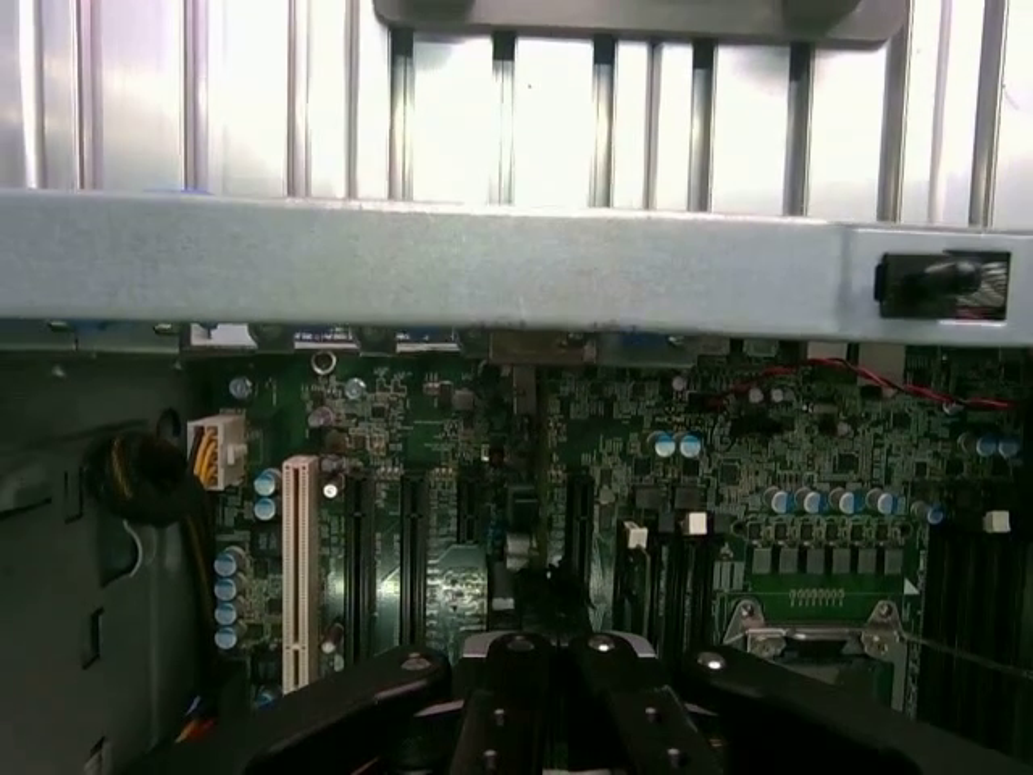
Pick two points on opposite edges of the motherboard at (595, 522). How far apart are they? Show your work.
True size ≈ 27.5 cm
Opposite edges: (216, 517), (939, 528)
Apparent size = √((939 − 216)² + (528 − 517)²) = 723 px
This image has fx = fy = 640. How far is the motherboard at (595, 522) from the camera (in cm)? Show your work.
Distance = focal length × true size / apparent size = 640 × 27.5 / 723 = 24.3 cm
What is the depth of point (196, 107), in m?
0.24
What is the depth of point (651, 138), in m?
0.25
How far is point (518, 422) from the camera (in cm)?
23.6
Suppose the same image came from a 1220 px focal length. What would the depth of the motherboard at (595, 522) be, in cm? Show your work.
Distance = focal length × true size / apparent size = 1220 × 27.5 / 723 = 46.4 cm
